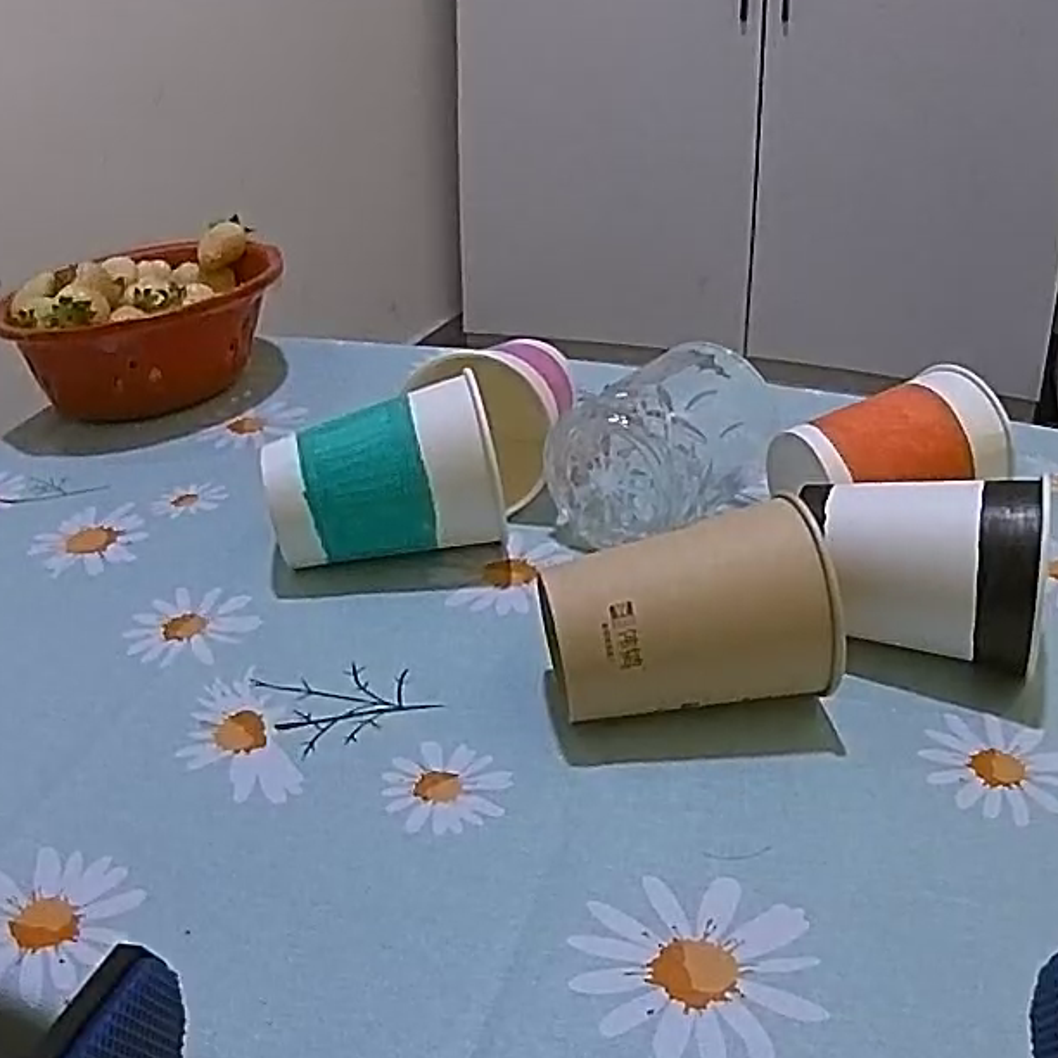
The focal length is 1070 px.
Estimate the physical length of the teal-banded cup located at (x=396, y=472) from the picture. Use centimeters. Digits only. 9.2
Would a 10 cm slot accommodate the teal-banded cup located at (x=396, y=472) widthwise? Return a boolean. True
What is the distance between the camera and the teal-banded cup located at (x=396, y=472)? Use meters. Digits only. 0.400
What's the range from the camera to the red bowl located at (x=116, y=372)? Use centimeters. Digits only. 53.2
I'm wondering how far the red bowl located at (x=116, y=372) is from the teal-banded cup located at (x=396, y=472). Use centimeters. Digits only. 24.8
